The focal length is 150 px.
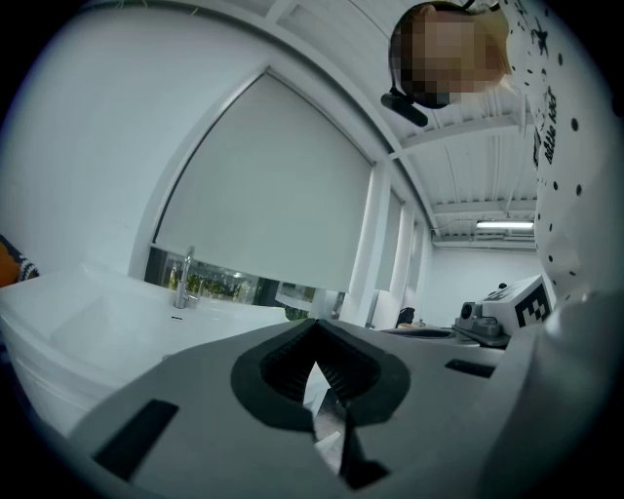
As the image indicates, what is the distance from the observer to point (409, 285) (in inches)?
98.61

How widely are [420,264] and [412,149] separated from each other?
2.08 metres

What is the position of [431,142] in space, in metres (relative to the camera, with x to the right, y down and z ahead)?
(1.325, -1.176, 1.172)

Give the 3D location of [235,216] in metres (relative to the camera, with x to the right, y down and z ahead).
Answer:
(-0.437, -0.172, 0.763)

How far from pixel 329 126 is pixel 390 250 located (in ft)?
5.71

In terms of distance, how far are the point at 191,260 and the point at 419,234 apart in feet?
11.31

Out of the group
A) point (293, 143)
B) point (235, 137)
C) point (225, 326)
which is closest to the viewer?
point (225, 326)

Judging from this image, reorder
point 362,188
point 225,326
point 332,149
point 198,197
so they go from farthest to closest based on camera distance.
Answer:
point 362,188
point 332,149
point 198,197
point 225,326

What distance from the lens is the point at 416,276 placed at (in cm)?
246.8

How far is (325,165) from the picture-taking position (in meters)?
1.15

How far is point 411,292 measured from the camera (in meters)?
2.43

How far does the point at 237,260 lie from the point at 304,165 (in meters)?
0.83

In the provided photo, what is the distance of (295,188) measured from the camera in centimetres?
99.5

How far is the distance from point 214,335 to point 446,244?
179.28 inches

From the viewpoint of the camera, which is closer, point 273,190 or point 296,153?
point 273,190

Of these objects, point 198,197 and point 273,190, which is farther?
point 273,190

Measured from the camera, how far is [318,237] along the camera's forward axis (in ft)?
3.73

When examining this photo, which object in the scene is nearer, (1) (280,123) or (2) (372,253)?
(1) (280,123)

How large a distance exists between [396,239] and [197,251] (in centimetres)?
237.3

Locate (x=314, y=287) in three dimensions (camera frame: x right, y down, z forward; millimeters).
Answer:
(10, 312, 1128)

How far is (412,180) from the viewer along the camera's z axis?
73.08 inches

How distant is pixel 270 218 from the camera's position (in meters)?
0.89

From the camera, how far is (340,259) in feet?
4.28
